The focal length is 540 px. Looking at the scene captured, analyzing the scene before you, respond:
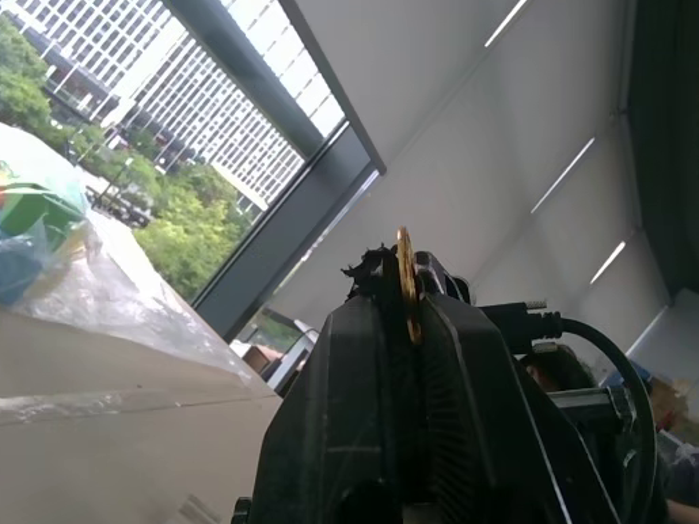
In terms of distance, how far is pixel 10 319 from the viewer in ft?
1.321

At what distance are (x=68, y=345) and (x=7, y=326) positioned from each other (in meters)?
0.054

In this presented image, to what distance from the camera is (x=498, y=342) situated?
0.073 meters

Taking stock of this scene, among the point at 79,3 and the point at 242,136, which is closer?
the point at 79,3

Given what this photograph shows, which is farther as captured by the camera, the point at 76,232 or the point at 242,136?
the point at 242,136

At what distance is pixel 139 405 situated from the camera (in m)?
0.432

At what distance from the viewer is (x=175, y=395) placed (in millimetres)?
497

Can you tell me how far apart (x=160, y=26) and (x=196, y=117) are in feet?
0.940

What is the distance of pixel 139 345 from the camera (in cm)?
53.2

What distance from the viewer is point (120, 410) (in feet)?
1.335

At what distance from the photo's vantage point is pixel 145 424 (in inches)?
16.42

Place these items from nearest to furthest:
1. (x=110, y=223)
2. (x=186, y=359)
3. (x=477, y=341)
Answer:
(x=477, y=341) → (x=186, y=359) → (x=110, y=223)

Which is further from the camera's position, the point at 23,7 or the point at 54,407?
the point at 23,7

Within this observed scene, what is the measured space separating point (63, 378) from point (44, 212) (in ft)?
0.429

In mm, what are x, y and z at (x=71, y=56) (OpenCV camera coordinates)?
(-728, -539, 1392)

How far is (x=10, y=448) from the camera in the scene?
0.289 meters

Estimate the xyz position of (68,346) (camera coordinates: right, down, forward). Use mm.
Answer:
(-233, 70, 435)

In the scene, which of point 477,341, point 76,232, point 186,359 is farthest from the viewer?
point 186,359

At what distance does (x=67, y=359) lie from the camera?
16.45 inches

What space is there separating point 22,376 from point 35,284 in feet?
0.309

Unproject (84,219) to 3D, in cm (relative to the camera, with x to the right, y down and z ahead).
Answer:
(-22.1, -3.6, 44.1)

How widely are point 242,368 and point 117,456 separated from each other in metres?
0.337

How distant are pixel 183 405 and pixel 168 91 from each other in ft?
4.405
